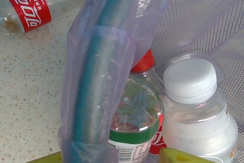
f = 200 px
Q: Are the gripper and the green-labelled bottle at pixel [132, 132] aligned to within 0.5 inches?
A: no
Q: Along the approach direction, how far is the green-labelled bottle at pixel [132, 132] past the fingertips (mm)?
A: 48 millimeters
